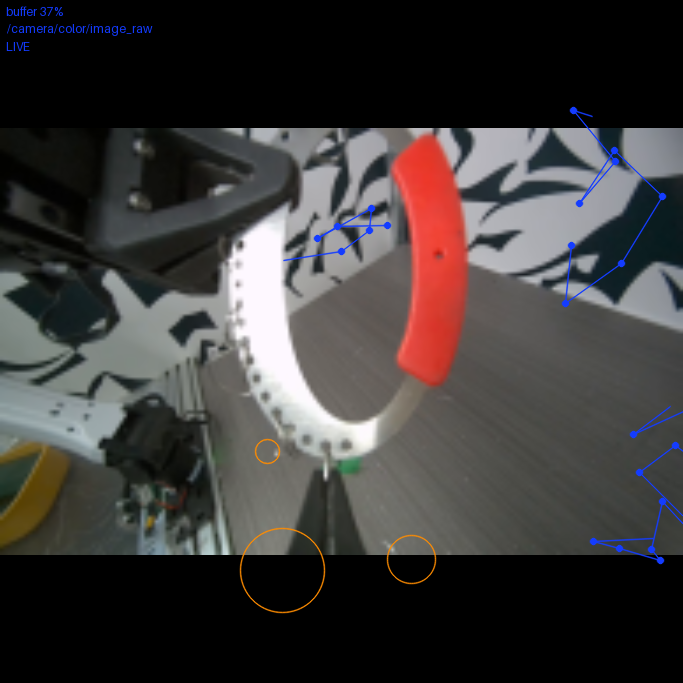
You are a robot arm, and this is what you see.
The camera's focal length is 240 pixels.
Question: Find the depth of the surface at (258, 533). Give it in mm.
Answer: 332

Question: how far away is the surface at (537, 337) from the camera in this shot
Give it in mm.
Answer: 419

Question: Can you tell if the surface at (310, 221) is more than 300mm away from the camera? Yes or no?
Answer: Yes

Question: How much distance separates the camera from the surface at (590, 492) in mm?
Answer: 271

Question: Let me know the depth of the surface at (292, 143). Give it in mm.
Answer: 101

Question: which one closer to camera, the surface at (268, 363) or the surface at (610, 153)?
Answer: surface at (268, 363)

